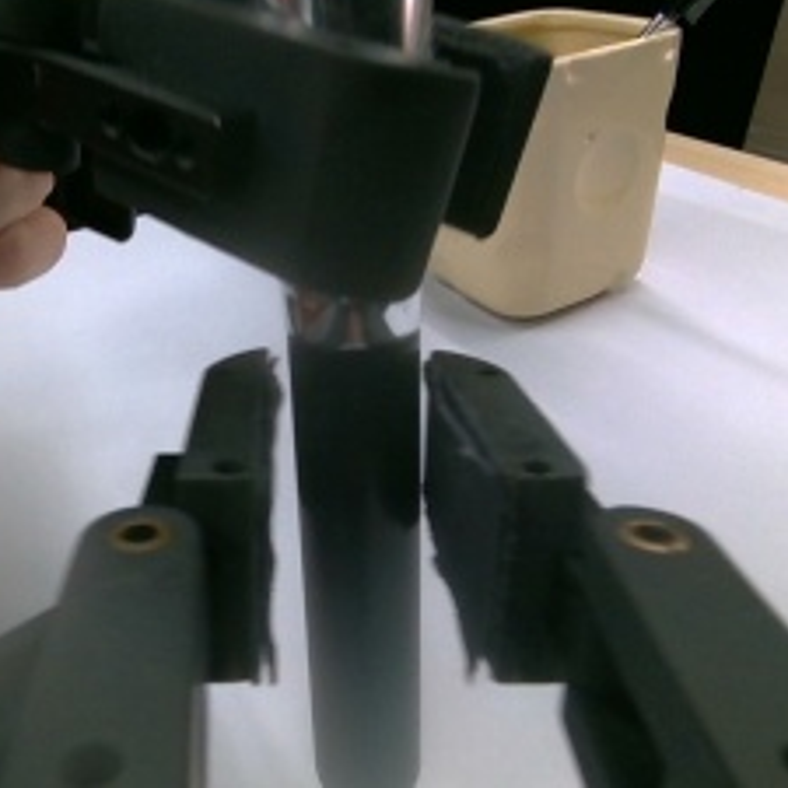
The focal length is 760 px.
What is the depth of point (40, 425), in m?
0.305
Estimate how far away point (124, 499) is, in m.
0.262
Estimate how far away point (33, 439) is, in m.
0.298
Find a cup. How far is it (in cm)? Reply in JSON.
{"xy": [558, 253], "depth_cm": 30.3}
